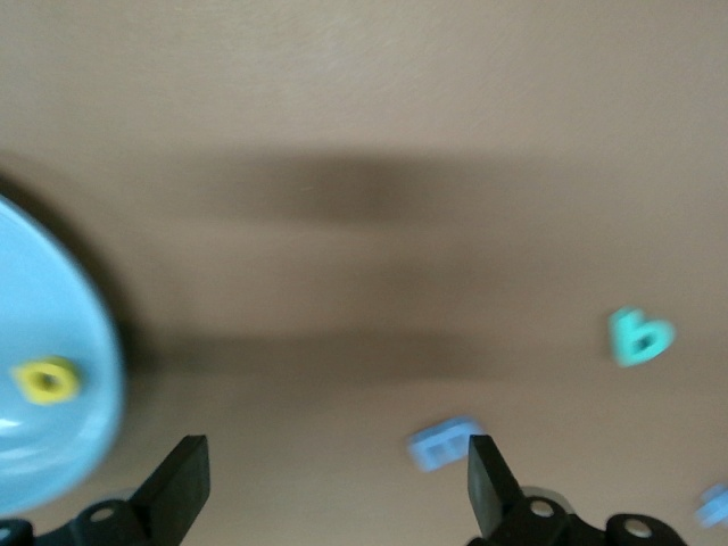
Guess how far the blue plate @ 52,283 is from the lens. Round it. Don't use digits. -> Twenty-one centimetres.
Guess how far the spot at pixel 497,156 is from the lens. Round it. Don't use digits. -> Twenty-one centimetres.
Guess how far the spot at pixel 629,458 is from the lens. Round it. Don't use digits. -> Twenty-seven centimetres.
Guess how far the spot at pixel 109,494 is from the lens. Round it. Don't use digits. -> Twenty-seven centimetres.
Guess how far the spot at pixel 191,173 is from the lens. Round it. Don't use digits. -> Twenty centimetres.
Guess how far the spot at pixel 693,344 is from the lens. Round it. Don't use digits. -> Twenty-five centimetres.
